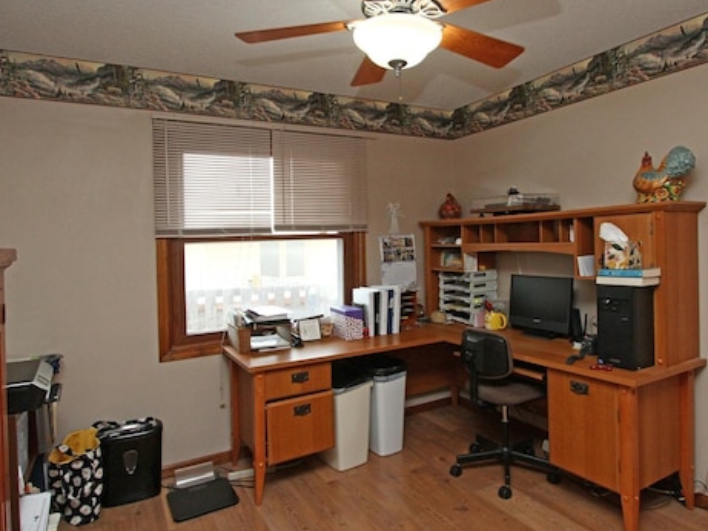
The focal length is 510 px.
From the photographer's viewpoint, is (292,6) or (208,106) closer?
(292,6)

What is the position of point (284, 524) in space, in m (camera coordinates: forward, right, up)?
(2.58, -0.35, -1.32)

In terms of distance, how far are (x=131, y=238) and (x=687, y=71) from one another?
10.3 feet

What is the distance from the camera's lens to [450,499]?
2720 mm

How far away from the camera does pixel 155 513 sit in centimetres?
275

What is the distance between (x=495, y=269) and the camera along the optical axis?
3805 mm

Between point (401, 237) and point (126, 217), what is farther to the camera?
point (401, 237)

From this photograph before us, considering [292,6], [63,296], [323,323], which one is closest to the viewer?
[292,6]

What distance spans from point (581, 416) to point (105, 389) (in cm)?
262

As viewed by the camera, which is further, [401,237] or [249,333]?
[401,237]

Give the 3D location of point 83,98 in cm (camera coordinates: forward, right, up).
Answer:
(299, -149, 92)

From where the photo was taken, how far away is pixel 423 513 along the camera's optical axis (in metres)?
2.60

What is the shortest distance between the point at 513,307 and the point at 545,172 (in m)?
0.93

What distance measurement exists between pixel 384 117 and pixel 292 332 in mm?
1787

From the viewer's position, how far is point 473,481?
2.91 meters

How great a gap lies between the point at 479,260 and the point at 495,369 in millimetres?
1147

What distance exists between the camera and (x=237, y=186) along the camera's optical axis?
338cm

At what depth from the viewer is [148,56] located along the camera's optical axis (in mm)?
2916

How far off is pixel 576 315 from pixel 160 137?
2736mm

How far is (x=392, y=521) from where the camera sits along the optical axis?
2551 mm

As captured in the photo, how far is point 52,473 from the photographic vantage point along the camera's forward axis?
8.69 ft

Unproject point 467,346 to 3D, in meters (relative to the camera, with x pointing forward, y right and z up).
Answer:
(2.96, 0.67, -0.47)

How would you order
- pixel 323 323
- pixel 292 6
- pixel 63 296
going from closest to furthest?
pixel 292 6 → pixel 63 296 → pixel 323 323
